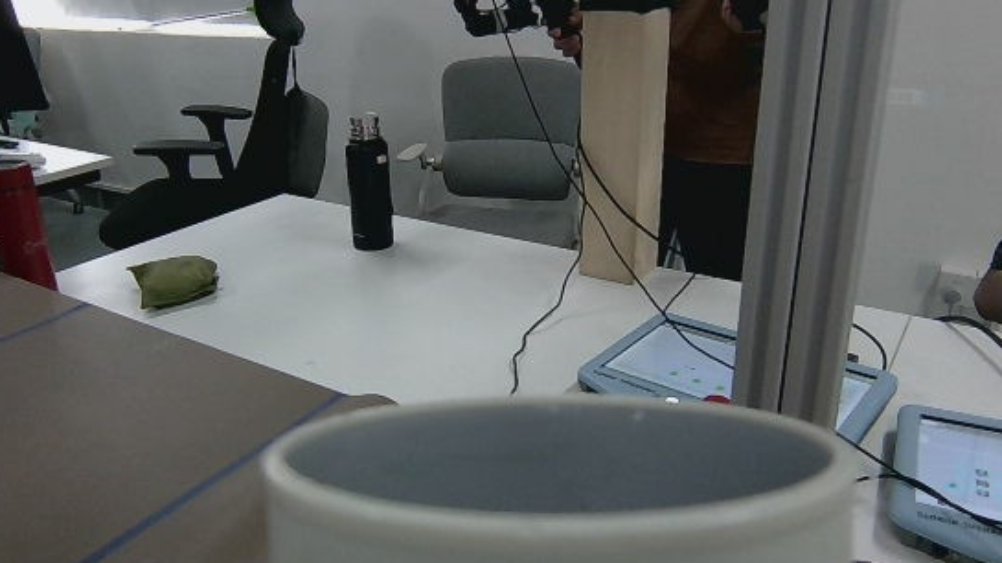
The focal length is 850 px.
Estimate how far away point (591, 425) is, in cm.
15.9
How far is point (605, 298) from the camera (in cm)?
123.2
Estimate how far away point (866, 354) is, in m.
1.058
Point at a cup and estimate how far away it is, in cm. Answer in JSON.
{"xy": [570, 556], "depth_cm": 8.8}
